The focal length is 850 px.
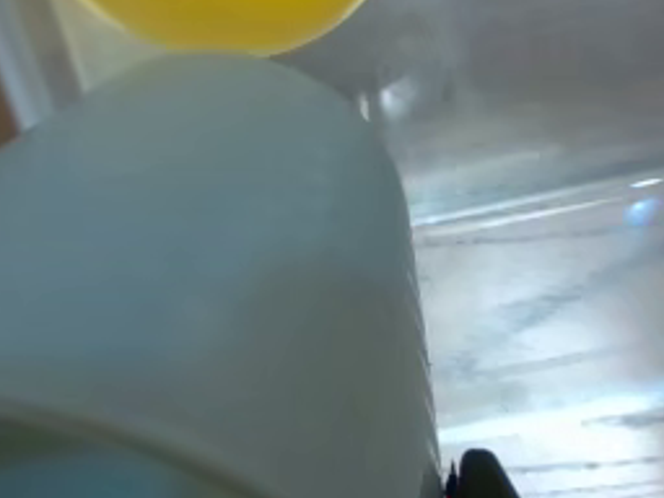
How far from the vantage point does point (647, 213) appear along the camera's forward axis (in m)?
0.26

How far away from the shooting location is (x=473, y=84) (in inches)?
9.81

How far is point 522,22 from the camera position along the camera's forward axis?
24.0 cm

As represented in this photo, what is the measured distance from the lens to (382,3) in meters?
0.24

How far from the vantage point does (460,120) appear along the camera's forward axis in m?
0.25

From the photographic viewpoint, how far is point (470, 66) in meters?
0.25

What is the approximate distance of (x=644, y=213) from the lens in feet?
0.85

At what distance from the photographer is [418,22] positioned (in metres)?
0.24

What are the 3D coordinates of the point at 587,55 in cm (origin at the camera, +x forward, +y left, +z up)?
(24.2, -7.6, 5.8)

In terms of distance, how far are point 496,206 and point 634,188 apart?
0.04 metres

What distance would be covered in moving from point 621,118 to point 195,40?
0.13 metres

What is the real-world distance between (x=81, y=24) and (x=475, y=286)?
14.7 cm

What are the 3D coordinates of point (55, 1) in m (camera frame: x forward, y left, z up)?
(0.257, 0.082, 0.074)

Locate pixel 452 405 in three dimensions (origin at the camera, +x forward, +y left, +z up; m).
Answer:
(0.294, -0.043, -0.054)

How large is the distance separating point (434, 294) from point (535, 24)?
9.3cm

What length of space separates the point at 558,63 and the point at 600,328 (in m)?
0.09

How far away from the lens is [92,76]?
0.26m
